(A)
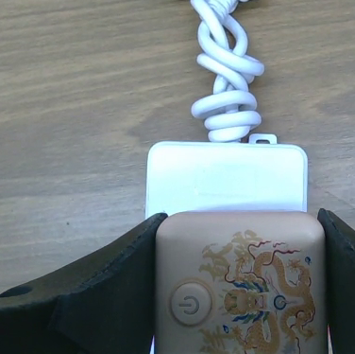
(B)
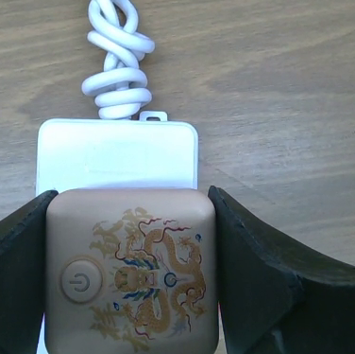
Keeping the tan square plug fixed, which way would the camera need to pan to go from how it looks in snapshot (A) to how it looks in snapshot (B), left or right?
Right
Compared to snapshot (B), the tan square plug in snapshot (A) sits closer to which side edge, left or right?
Right
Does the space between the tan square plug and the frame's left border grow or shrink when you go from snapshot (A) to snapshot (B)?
Shrink
